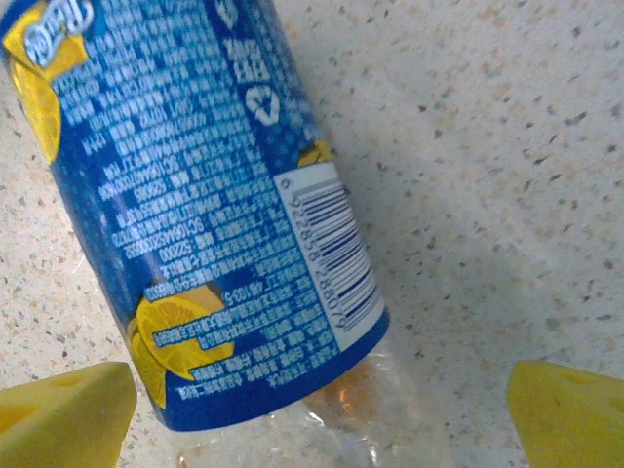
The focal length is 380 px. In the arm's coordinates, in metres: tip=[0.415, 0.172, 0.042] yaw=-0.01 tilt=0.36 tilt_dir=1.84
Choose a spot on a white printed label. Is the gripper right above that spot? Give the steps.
White printed label: at (313, 194)
Spot straight below the gripper: (327, 335)
Gap right in the image: about 0.002 m
Gap up in the image: about 0.045 m
Image right, in the arm's axes = (cos(yaw), sin(yaw)) = (cos(-0.01), sin(-0.01)) = (1.000, -0.010)
Image up, in the arm's axes = (-sin(yaw), cos(yaw)) = (0.010, 1.000)
Move = gap right * image right + gap up * image up = 0.002 * (1.000, -0.010) + 0.045 * (0.010, 1.000) = (0.002, 0.045) m
New position = tip + move = (0.415, 0.172) + (0.002, 0.045) = (0.417, 0.217) m
Length of the move = sqrt(0.002^2 + 0.045^2) = 0.045 m
Lined up (within 0.02 m)? 0.045 >= 0.02, so no
